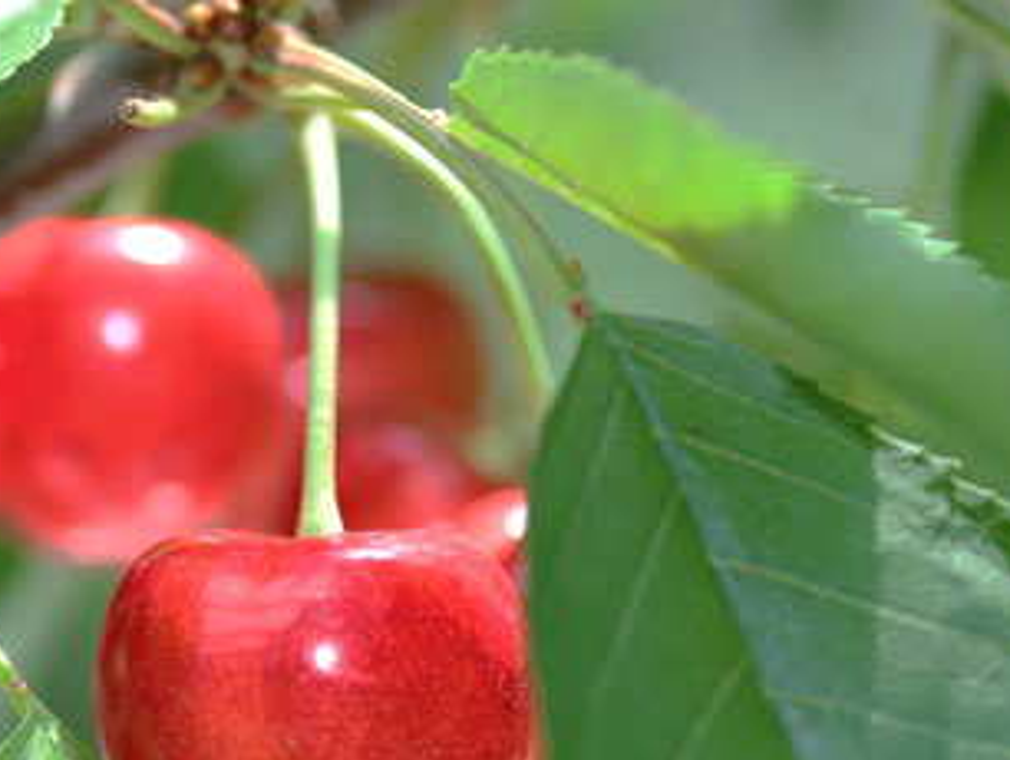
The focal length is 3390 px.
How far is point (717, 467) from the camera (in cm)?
17.1
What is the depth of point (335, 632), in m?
0.173
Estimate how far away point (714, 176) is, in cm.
16.8
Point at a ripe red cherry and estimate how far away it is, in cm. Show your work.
Pixel: (315, 712)
Opposite edges: (100, 728), (529, 692)
Span in pixels = √((529 - 100)² + (728 - 692)²) = 431 px
True span ≈ 2.2 cm
Depth = focal length × true span / span in pixels = 3390 × 2.2 / 431 = 17.3 cm
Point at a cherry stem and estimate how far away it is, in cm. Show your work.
Pixel: (321, 328)
Opposite edges: (321, 533), (325, 114)
Span in pixels = √((325 - 321)² + (533 - 114)²) = 419 px
True span ≈ 2.4 cm
Depth = focal length × true span / span in pixels = 3390 × 2.4 / 419 = 19.4 cm
